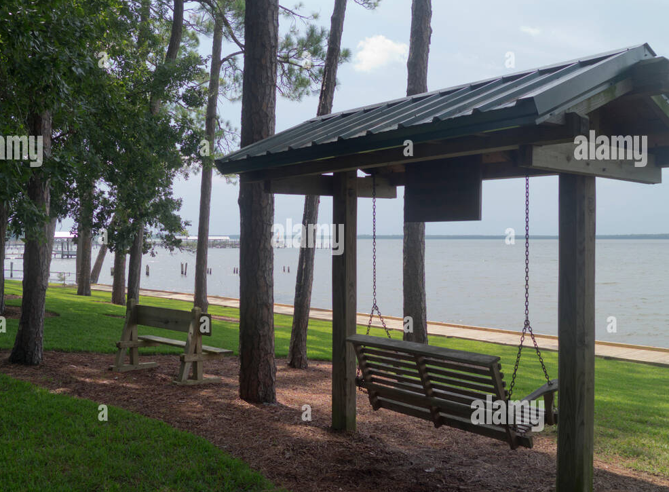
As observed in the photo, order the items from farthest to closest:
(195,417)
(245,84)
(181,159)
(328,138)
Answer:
(181,159) → (245,84) → (195,417) → (328,138)

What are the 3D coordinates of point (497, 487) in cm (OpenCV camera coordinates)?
(132, 196, 500)

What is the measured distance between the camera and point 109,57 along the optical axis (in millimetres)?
12990

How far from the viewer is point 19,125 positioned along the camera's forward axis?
25.9 ft

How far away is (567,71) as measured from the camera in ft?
15.5

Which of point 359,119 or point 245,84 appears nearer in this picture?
point 359,119

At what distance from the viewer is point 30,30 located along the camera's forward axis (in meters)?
6.71

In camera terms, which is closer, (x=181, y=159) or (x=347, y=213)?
(x=347, y=213)

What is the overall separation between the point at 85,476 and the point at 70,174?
5.19 m

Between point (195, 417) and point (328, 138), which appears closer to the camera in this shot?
point (328, 138)

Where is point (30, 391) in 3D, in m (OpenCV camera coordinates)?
(-3.52, 1.68, 6.96)

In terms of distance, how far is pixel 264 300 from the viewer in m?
7.46

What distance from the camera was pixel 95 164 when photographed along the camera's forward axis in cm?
1188

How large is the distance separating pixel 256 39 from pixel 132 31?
7459 millimetres

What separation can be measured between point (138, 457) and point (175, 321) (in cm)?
351

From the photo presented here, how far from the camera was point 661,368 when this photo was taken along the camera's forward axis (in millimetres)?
13692

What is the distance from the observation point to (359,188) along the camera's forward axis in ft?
21.2

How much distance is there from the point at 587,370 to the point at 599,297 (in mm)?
44802

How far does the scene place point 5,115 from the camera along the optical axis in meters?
7.54

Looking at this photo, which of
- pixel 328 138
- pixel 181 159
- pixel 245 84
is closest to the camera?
pixel 328 138

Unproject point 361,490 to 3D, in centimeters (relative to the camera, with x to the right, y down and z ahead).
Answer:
(21, 190, 475)

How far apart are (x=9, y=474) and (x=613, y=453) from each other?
5580 millimetres

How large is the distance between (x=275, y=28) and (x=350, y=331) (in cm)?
414
